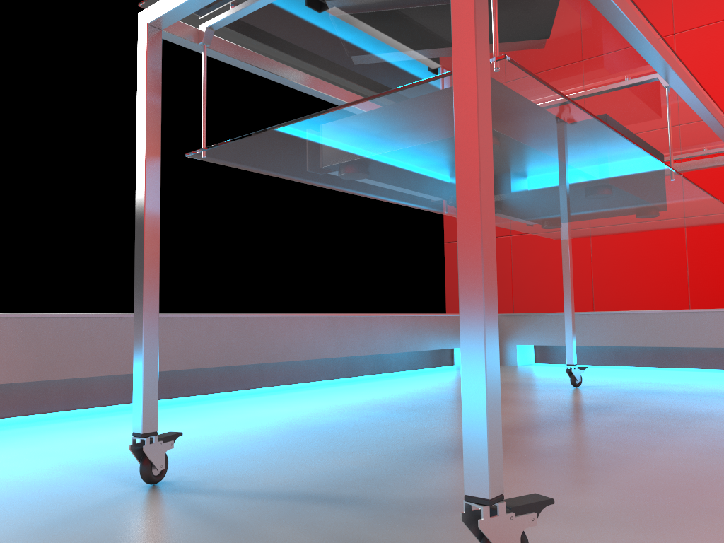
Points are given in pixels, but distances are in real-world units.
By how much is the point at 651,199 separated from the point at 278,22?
872 millimetres

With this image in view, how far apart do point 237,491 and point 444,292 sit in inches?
137

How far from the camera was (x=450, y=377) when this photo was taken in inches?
97.4

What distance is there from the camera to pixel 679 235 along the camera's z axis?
332cm

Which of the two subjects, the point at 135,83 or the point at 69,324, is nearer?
the point at 69,324

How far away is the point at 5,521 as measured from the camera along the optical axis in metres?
0.72

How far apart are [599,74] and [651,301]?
8.30ft

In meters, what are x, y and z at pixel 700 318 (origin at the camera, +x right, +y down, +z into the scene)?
(1.36, 0.19, 2.52)

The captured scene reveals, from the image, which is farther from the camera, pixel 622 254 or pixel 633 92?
pixel 622 254

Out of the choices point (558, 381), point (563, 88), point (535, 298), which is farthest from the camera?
point (535, 298)

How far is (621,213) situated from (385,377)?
1.27 metres

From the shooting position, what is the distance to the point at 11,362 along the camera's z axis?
1379 millimetres

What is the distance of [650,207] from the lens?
144cm

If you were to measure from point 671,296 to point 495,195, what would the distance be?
249 cm

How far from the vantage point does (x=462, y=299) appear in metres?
0.54

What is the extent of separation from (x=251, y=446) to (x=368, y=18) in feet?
2.48

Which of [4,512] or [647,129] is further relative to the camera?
[647,129]

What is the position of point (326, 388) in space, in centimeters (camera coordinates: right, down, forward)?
(-12, 40, 212)

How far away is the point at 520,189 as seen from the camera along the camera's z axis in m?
1.23

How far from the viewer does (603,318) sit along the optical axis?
2769 millimetres

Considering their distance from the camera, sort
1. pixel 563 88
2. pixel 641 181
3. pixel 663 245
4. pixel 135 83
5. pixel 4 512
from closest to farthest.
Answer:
pixel 4 512 < pixel 641 181 < pixel 563 88 < pixel 135 83 < pixel 663 245

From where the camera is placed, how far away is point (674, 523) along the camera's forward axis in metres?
0.68

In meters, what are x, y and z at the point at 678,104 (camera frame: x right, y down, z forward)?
(0.69, -0.36, 1.37)
